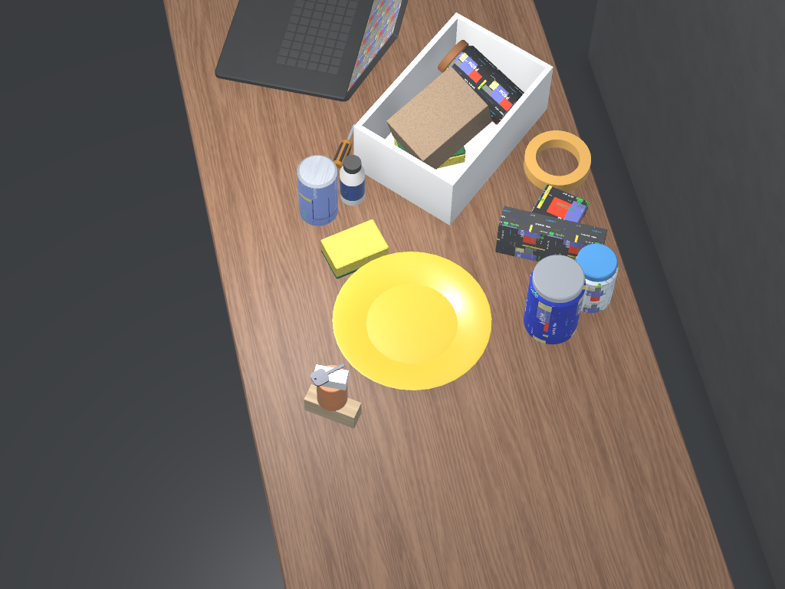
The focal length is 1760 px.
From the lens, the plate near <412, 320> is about 287 centimeters away.
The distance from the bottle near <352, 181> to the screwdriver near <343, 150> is 11 centimeters.
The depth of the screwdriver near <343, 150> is 302 centimeters.
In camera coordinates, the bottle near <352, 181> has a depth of 292 centimeters.
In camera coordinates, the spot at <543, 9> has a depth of 413 centimeters.
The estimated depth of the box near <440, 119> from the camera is 292 centimeters.
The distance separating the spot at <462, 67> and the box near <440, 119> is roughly 11 centimeters.
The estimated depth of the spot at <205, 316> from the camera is 370 centimeters.
